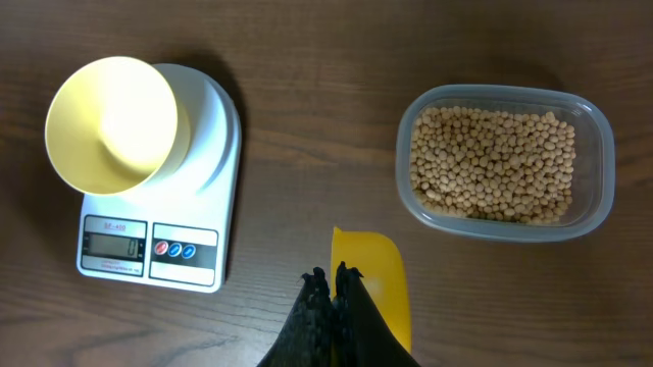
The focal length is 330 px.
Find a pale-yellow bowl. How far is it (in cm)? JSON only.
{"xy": [116, 122], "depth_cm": 31.9}
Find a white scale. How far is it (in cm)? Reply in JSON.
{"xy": [153, 241], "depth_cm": 32.4}
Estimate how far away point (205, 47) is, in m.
0.366
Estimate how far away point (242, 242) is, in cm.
33.6
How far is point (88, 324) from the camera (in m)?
0.338
